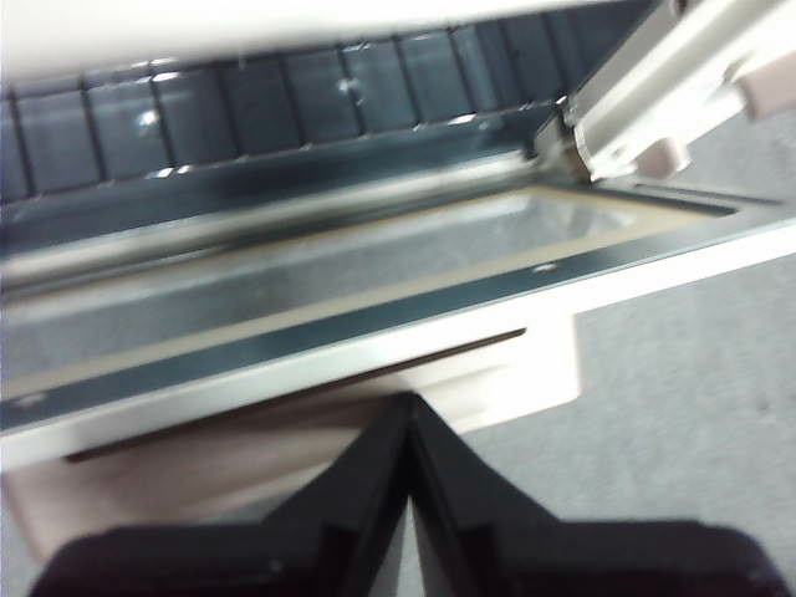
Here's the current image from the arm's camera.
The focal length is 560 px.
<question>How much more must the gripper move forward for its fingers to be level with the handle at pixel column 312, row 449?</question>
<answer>About 14 mm, forward only.</answer>
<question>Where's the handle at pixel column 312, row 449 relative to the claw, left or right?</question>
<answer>Confirmed: left.</answer>
